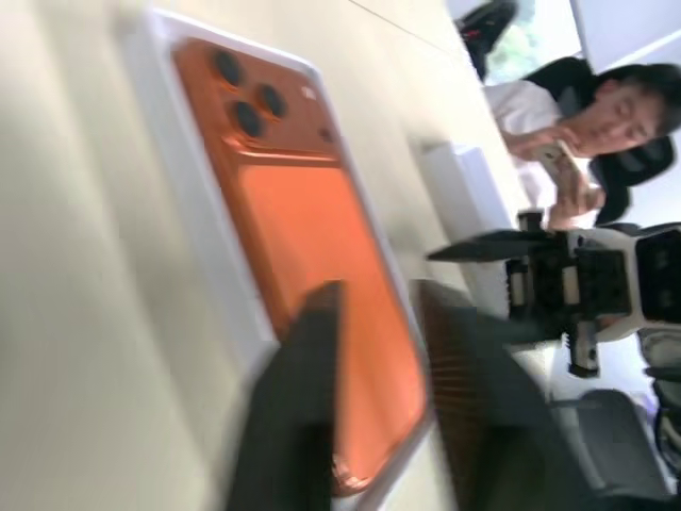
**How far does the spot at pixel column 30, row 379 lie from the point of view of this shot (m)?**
around 0.092 m

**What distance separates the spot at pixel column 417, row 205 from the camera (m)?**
around 0.304 m

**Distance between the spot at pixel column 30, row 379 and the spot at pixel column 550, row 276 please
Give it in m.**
around 0.239 m

